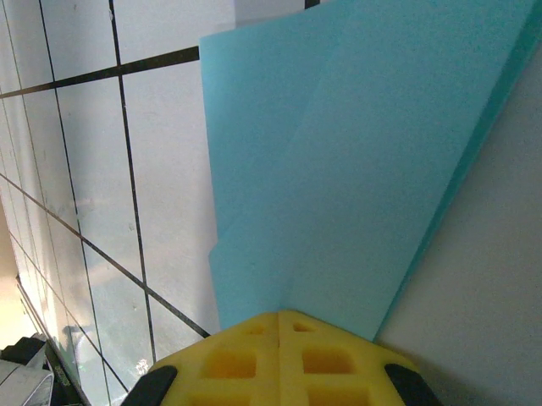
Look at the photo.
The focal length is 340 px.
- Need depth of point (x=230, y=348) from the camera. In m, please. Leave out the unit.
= 0.07
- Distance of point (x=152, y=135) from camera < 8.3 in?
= yes
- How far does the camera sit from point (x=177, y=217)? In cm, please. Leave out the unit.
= 13
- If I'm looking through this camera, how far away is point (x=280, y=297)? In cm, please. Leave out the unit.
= 9
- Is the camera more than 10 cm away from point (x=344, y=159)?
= no
